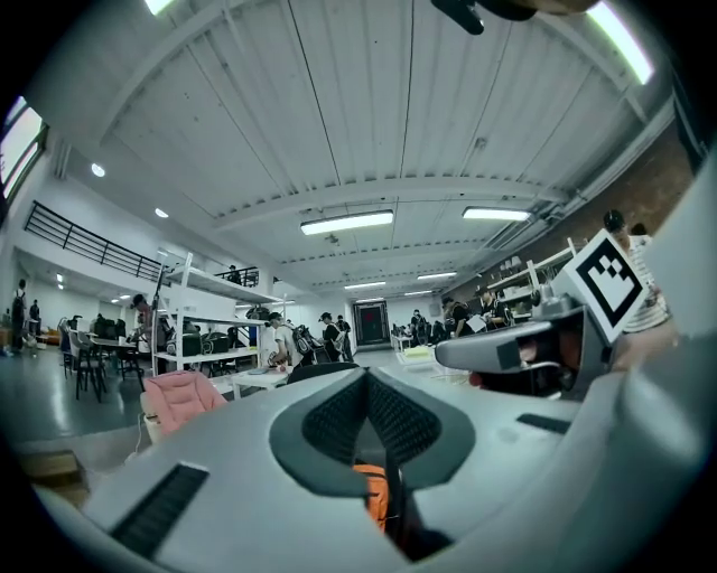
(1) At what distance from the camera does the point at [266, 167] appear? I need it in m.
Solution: Somewhere near 1.46 meters.
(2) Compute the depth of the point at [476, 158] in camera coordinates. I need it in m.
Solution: About 1.47 meters.
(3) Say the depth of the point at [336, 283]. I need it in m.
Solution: Approximately 4.75 meters.
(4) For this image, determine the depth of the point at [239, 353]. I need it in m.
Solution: Approximately 1.77 meters.
